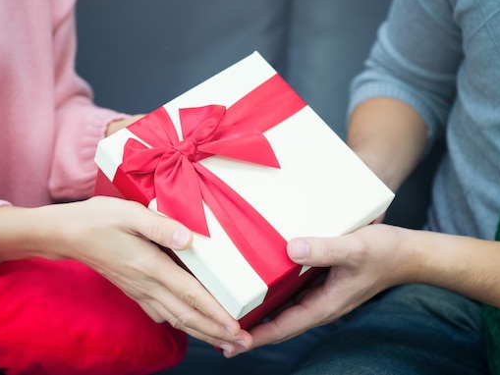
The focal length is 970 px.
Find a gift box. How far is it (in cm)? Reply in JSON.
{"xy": [243, 182], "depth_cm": 70.4}
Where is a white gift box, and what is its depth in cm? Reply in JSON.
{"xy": [275, 193], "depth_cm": 70.5}
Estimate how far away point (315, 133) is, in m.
0.747
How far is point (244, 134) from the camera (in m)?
0.714
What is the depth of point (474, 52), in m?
0.865
